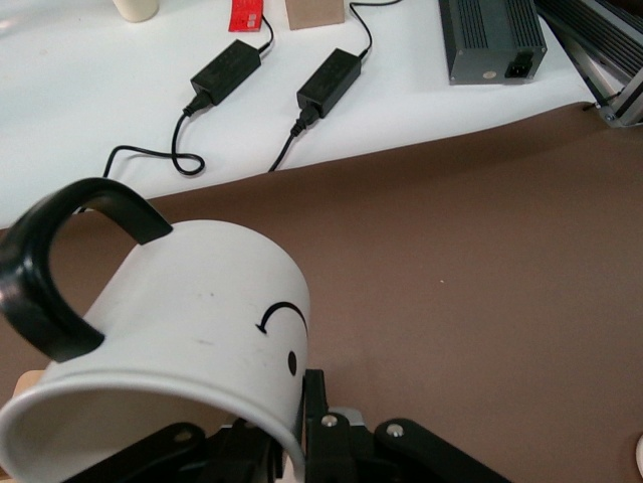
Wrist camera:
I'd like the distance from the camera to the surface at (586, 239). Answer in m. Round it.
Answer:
0.45 m
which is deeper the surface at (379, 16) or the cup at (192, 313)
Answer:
the surface at (379, 16)
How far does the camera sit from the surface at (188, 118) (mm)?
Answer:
579 mm
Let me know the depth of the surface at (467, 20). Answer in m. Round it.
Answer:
0.55 m
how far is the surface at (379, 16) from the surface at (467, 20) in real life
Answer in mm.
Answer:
161 mm
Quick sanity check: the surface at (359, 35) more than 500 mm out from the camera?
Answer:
yep
